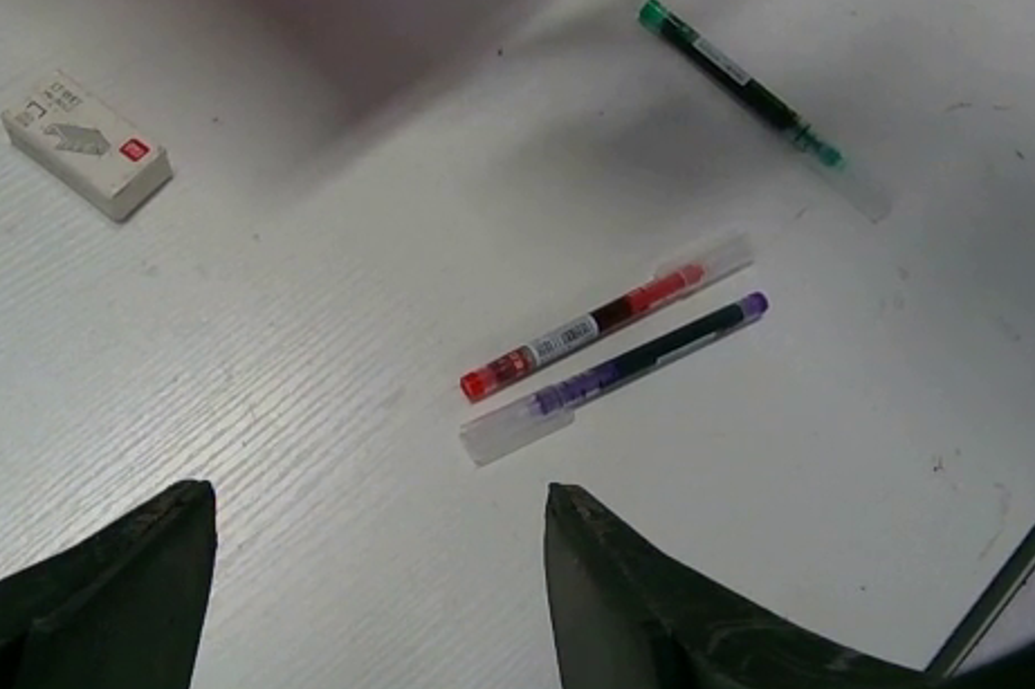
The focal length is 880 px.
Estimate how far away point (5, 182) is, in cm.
33.0
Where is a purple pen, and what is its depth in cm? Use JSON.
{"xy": [616, 378], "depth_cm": 34.1}
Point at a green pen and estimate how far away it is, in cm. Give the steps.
Pixel: (739, 81)
Endpoints: (644, 3), (888, 213)
Apparent size = sqrt((888 - 644)**2 + (213 - 3)**2) = 322 px
Actual size ~ 14.5 cm
Distance = focal length * actual size / apparent size = 880 * 14.5 / 322 = 39.6 cm
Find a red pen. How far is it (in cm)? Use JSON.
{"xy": [605, 317], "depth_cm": 34.6}
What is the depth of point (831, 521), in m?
0.342
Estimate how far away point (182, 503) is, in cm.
13.3
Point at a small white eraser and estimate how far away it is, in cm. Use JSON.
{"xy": [86, 147], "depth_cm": 32.3}
